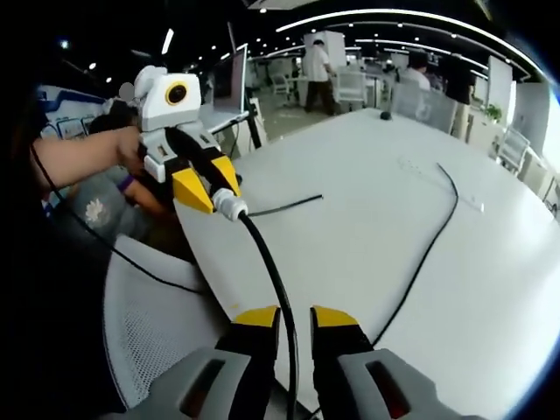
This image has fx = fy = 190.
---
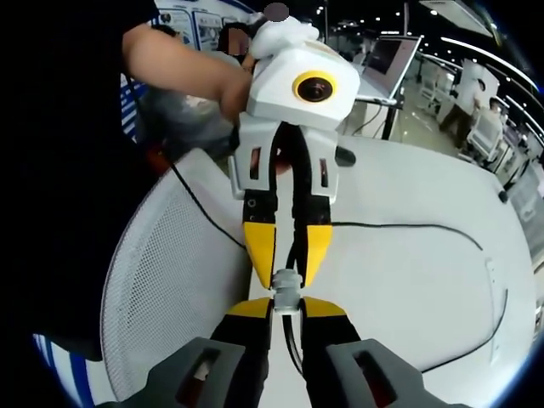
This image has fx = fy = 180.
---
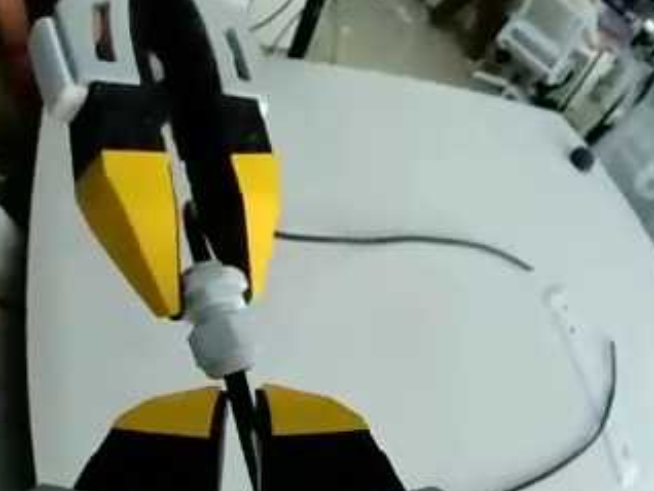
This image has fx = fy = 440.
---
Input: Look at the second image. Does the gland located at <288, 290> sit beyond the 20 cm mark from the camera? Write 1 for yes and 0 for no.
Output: 0
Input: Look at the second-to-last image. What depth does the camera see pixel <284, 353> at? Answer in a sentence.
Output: I'd estimate 19.7 cm.
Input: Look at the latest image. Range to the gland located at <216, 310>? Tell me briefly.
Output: 11.9 cm, roughly.
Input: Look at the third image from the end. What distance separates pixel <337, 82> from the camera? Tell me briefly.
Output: Roughly 230.4 cm from the viewpoint.
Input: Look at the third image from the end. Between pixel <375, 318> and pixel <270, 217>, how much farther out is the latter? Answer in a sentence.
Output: Depth difference is 17.6 cm.
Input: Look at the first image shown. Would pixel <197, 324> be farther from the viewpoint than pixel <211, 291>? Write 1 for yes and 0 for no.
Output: 0
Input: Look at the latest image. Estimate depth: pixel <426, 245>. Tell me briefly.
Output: Maybe 49.3 cm.
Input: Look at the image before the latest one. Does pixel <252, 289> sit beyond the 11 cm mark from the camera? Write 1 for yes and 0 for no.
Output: 1
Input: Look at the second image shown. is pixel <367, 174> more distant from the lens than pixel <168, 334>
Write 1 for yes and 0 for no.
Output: 1
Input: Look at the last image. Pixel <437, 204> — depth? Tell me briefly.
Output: Somewhere near 54.8 cm.
